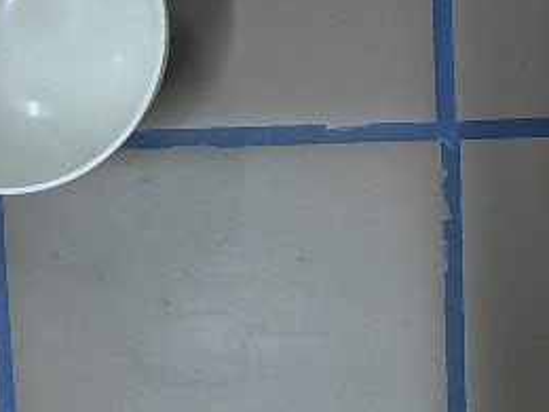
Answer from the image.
[request] If I drew a straight line from the spot at pixel (239, 20) to the spot at pixel (311, 36), how long would it be? (Unit: inches) Digits only.
[reply] 1.5
[request] Please compute the straight-line distance between the spot at pixel (465, 252) and the spot at pixel (389, 94). (Unit: inches) Digits only.
[reply] 3.6
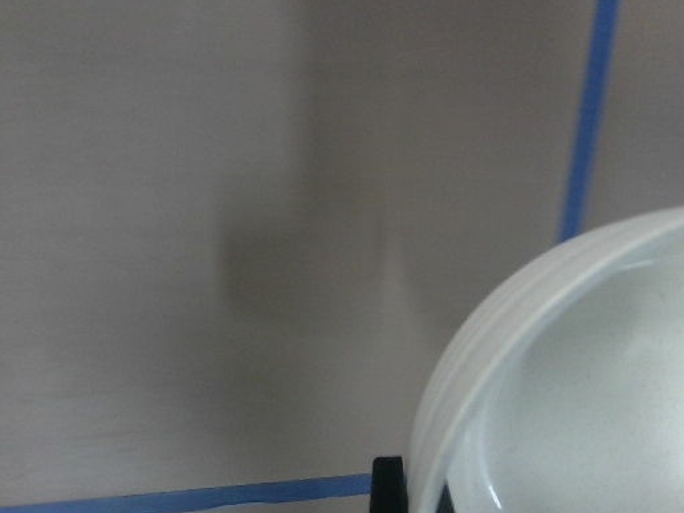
[request] If I drew a straight line from the spot at pixel (261, 387) to the spot at pixel (272, 422), how long would it be? (Unit: inches) Digits only.
[reply] 0.6
[request] Please compute the straight-line distance between the spot at pixel (451, 233) and the spot at pixel (671, 157). (Unit: inches) Digits only.
[reply] 4.1
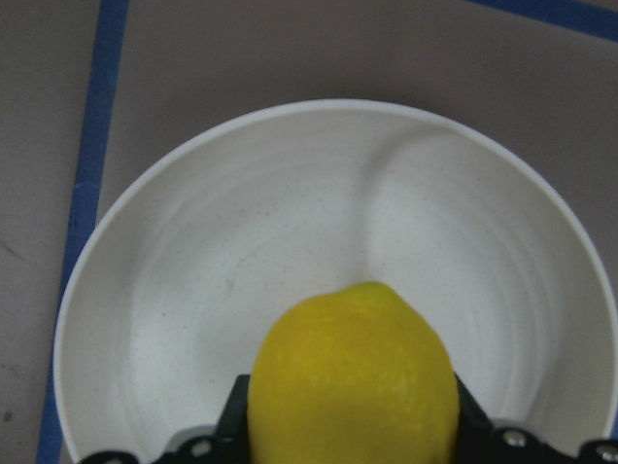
[request] If I drew a straight line from the spot at pixel (62, 317) to the spot at pixel (133, 17), how long would it be? (Unit: inches) Digits only.
[reply] 4.3
[request] Please compute the straight-line distance between the spot at pixel (78, 377) and the spot at pixel (28, 308). (Unit: inches) Digits only.
[reply] 1.6
